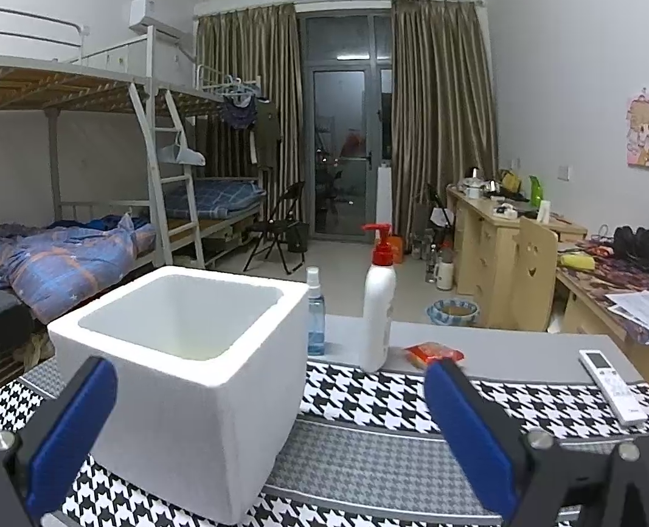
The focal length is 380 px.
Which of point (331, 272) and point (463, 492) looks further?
point (331, 272)

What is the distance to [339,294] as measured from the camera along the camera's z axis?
2.742 m

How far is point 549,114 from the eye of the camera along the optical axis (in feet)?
6.848

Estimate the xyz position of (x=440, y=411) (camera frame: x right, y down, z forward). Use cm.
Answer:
(3.6, 4.4, 10.3)

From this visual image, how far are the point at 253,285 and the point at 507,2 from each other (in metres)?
3.589

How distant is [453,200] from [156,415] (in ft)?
11.325

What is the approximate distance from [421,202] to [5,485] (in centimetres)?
377.4

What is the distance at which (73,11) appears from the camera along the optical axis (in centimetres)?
196.4

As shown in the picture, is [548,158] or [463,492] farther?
[548,158]

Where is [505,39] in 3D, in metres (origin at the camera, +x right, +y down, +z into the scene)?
(1.780, -2.039, 2.729)

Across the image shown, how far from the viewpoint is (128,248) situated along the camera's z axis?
5.293 ft

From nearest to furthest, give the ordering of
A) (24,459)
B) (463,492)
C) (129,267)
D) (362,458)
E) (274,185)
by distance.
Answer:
1. (24,459)
2. (463,492)
3. (362,458)
4. (129,267)
5. (274,185)

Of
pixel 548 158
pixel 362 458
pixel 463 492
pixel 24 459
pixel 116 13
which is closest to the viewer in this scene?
pixel 24 459

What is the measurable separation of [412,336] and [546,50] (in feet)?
8.189

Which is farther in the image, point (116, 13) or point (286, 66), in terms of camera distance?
point (286, 66)

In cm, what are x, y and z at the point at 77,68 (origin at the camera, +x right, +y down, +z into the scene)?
(-112.9, -92.9, 129.5)

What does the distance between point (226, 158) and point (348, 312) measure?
2.550 m

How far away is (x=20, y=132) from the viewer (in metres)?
1.798

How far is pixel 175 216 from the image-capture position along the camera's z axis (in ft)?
9.746

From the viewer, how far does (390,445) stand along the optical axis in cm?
36.5

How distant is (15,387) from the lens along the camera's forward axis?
0.362 m

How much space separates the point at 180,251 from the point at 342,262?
150.2 cm

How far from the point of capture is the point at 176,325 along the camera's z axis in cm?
38.9
